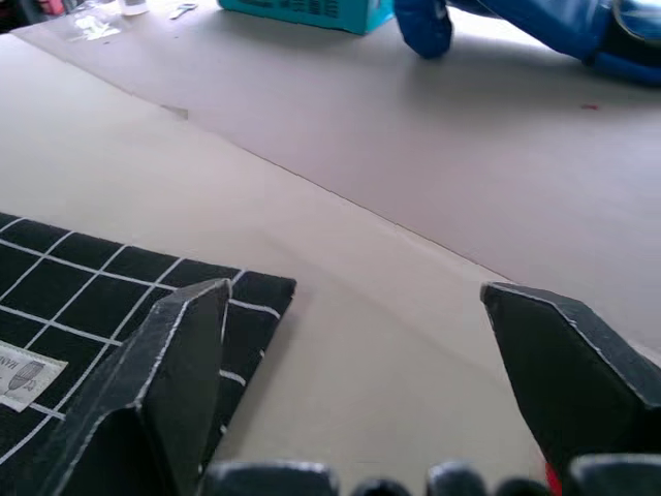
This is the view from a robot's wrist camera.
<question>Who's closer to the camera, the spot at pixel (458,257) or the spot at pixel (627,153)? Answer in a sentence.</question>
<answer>Of the spot at pixel (627,153) and the spot at pixel (458,257), the one nearer the lens is the spot at pixel (458,257).</answer>
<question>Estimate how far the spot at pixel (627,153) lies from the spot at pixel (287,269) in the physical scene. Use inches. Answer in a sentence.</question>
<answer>Measured point to point, the spot at pixel (287,269) and the spot at pixel (627,153) are 8.4 inches apart.</answer>
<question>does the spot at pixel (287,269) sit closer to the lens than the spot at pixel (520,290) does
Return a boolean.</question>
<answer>False</answer>
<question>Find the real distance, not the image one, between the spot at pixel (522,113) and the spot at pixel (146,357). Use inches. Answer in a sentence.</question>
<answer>Going straight from the spot at pixel (522,113) to the spot at pixel (146,357) covers 11.5 inches.</answer>
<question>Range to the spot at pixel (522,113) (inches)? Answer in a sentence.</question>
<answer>The z-distance from the camera to the spot at pixel (522,113) is 11.0 inches.</answer>
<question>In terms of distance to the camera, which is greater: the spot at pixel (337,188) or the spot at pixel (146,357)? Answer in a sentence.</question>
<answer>Checking the spot at pixel (337,188) against the spot at pixel (146,357), the farther from the camera turns out to be the spot at pixel (337,188).</answer>
